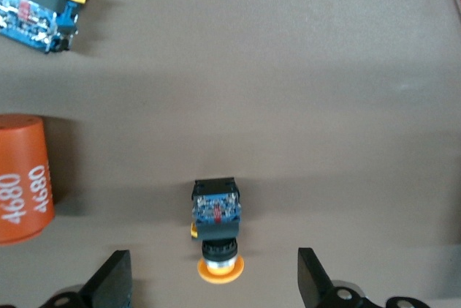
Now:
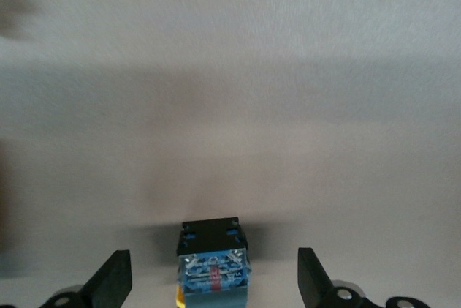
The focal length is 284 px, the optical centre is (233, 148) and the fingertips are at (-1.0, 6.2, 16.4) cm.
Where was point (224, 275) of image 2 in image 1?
[223, 211]
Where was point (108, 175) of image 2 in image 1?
[145, 146]
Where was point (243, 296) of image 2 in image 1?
[236, 228]
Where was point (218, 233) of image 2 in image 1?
[220, 185]
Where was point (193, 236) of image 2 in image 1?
[202, 187]
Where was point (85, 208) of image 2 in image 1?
[129, 169]
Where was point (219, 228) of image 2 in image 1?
[220, 182]
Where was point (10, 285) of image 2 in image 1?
[78, 220]
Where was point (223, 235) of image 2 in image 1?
[223, 186]
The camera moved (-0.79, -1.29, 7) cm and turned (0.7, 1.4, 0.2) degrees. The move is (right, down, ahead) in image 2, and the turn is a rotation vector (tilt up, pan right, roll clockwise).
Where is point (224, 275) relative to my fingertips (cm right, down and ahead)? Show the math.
Same point in image 1: (223, 211)
Lens distortion: small
Without the rotation = (223, 211) rotated by (-0.7, -1.4, -0.2) degrees = (216, 215)
Disparity in y = 215 - 275 = -60 px
Pixels from centre = 215 - 148 = 67 px
Depth = (focal length * move down - pixels from centre * move ahead) / disparity = (284 * (-1.29) - 67 * 7) / (-60) = (-366.36 - 469) / (-60) = -835.36 / (-60) = 13.9 cm
Right of the camera = (x - centre x) * depth / focal length = (224 - 233) * 13.9 / 284 = -0.4 cm
Down from the camera = (y - centre y) * depth / focal length = (275 - 148) * 13.9 / 284 = 6.2 cm
Offset = (right, down, depth) - fingertips = (-0.4, 6.2, 13.9) - (-1.0, 6.2, 16.4) = (0.6, 0.0, -2.5) cm
Between the fingers? maybe
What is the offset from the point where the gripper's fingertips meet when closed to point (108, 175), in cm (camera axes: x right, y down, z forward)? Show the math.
Same point in image 1: (145, 146)
Lens distortion: small
Without the rotation = (145, 146) rotated by (-0.7, -1.4, -0.2) degrees = (137, 150)
Disparity in x = 137 - 108 = 29 px
Pixels from centre = 137 - 233 = -96 px
Depth = (focal length * move right - pixels from centre * move ahead) / disparity = (284 * (-0.79) - (-96) * 7) / 29 = (-224.36 - (-672)) / 29 = 447.64 / 29 = 15.4 cm
Right of the camera = (x - centre x) * depth / focal length = (108 - 233) * 15.4 / 284 = -6.8 cm
Down from the camera = (y - centre y) * depth / focal length = (175 - 148) * 15.4 / 284 = 1.5 cm
Offset = (right, down, depth) - fingertips = (-6.8, 1.5, 15.4) - (-1.0, 6.2, 16.4) = (-5.8, -4.7, -1.0) cm
Between the fingers? no
